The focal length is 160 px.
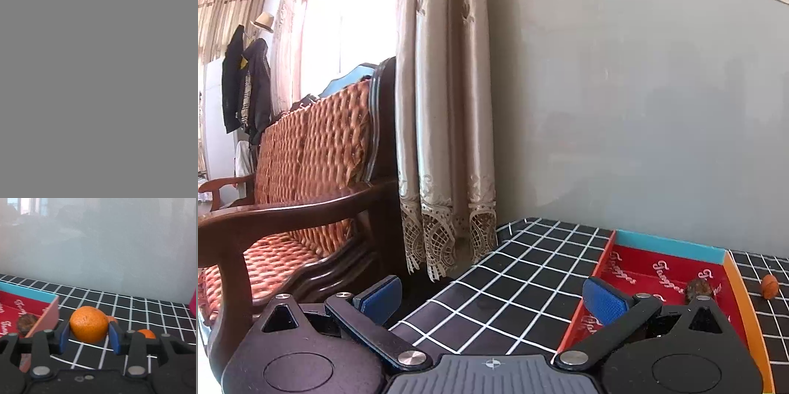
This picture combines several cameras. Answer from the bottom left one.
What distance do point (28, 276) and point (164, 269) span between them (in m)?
0.42

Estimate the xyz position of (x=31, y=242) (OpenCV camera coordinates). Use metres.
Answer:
(-0.206, -0.164, 0.449)

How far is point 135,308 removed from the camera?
385 mm

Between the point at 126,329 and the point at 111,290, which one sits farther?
the point at 111,290

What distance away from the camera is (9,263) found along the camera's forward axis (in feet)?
1.63

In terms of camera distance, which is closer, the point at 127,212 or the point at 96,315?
the point at 96,315

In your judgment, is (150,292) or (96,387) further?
(150,292)

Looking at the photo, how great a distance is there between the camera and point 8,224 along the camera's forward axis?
1.416 ft

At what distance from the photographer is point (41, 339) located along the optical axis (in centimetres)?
8.3

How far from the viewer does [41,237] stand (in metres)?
0.44

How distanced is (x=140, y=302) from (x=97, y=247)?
0.18 metres

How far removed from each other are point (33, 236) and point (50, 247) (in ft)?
0.23

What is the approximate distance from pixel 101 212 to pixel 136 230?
0.334ft

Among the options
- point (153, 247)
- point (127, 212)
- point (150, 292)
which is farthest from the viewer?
point (150, 292)

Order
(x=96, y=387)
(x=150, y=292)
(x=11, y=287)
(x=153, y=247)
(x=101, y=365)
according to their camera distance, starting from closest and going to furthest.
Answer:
(x=96, y=387)
(x=101, y=365)
(x=11, y=287)
(x=153, y=247)
(x=150, y=292)

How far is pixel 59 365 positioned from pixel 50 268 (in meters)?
0.33

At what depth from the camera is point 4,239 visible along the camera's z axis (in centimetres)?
45.8

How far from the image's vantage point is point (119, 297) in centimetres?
42.2

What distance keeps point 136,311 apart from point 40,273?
31.6 centimetres

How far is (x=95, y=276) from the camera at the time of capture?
46.3 centimetres

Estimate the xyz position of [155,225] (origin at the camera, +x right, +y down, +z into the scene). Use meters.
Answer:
(0.150, -0.179, 0.371)

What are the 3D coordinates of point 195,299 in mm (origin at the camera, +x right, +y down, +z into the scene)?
(263, 14, 380)

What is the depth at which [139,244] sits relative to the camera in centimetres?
40.3
